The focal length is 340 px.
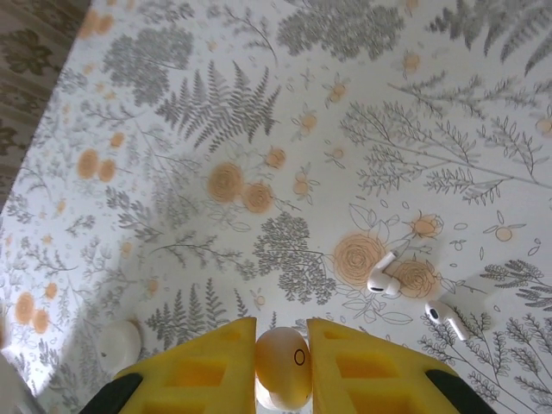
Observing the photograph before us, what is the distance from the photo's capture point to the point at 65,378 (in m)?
0.375

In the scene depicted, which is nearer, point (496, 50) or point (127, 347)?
point (496, 50)

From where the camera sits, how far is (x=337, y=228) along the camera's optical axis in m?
0.272

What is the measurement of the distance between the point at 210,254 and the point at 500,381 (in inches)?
9.52

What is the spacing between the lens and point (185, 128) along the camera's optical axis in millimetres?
363

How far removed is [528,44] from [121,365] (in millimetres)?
434

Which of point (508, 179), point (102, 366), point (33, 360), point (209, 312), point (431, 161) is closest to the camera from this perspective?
point (508, 179)

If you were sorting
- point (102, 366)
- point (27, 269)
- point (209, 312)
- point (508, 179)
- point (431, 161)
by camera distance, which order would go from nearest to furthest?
point (508, 179) < point (431, 161) < point (209, 312) < point (102, 366) < point (27, 269)

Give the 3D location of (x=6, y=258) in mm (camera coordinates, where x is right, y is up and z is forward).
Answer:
(-382, -72, 467)

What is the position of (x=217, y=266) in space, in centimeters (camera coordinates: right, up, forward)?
(-5.7, -5.6, 31.4)

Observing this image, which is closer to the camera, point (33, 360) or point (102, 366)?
point (102, 366)

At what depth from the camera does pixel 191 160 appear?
1.152ft

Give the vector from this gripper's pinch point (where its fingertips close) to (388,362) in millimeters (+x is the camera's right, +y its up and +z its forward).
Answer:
(21, 4, -25)

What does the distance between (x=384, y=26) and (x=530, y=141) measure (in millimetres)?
149

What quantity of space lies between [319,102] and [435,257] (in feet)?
0.528

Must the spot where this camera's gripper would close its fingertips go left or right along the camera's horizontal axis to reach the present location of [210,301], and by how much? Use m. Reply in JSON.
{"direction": "left", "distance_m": 0.064}

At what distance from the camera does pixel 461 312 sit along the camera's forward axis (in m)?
0.224

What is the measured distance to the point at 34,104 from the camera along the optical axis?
550 millimetres

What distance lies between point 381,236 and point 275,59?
0.199m

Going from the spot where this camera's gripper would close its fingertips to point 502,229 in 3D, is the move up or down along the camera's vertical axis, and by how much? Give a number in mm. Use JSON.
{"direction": "up", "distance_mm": 20}

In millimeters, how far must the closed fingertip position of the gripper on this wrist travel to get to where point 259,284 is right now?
203

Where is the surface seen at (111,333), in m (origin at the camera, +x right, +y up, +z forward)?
(-0.168, -0.127, 0.335)

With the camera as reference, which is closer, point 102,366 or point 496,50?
point 496,50

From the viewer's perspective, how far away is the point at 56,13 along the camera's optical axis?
529 millimetres

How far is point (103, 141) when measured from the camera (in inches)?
16.55

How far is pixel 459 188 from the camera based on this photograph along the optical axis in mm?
239

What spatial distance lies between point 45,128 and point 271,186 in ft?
1.278
